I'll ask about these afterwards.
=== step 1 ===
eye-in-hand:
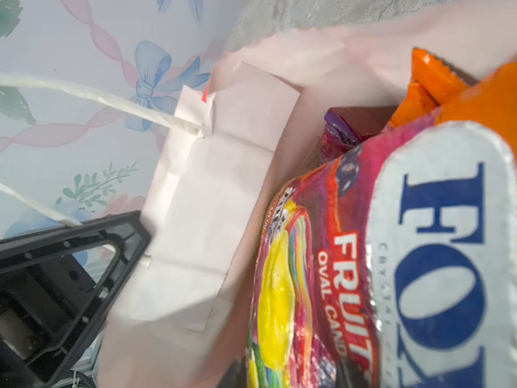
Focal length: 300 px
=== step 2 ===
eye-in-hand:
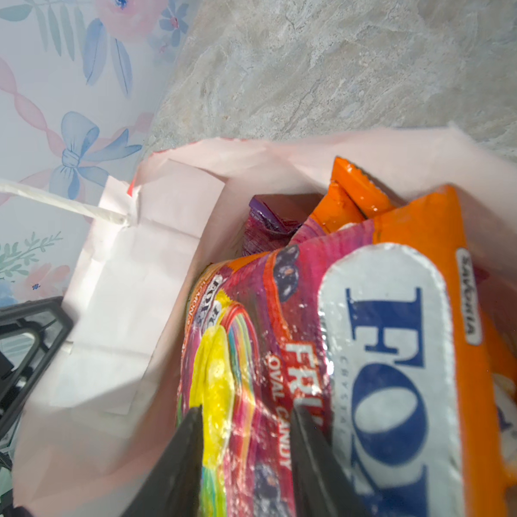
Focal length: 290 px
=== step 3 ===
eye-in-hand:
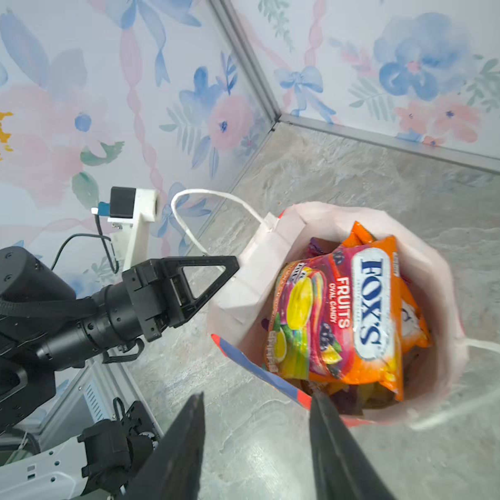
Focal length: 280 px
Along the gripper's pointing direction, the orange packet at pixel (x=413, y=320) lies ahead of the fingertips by 15 cm.
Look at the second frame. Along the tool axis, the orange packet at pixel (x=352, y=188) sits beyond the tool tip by 4 cm.
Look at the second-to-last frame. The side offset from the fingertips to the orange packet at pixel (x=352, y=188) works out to 4 cm right.
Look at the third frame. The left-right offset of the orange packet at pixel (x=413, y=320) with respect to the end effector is 15 cm right.
